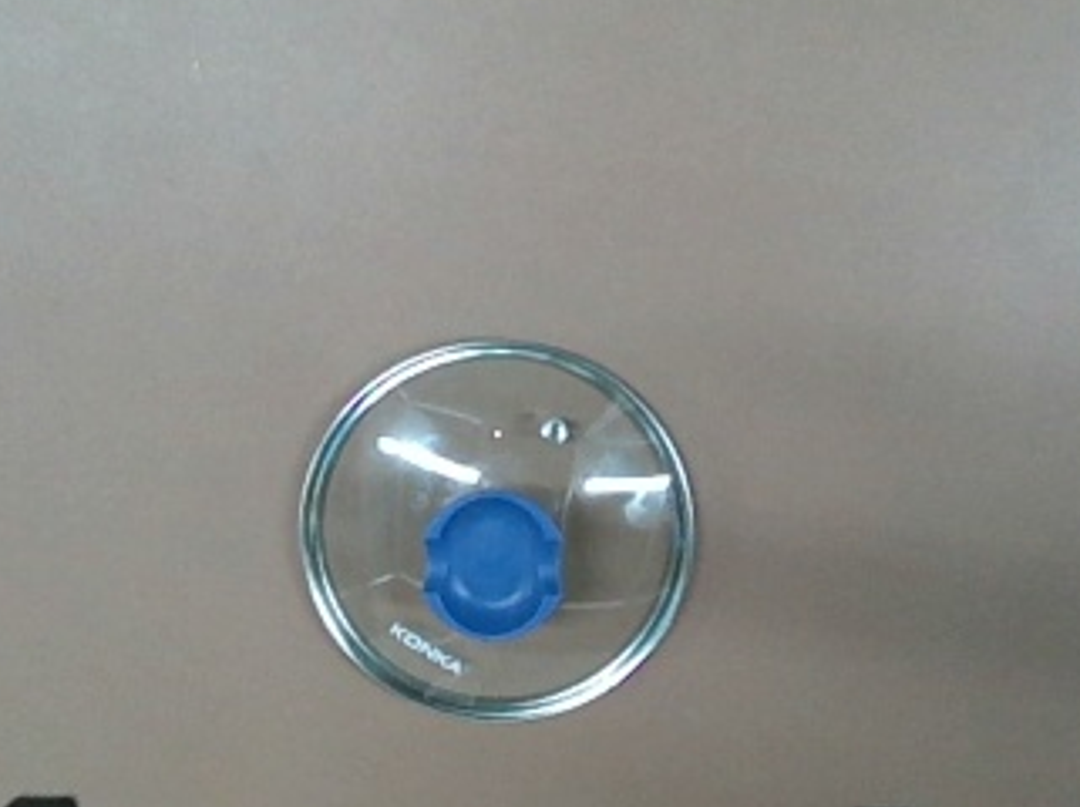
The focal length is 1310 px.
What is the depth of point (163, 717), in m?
0.590
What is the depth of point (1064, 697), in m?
0.594
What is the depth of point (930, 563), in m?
0.584
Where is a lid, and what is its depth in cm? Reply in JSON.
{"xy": [499, 559], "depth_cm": 51.6}
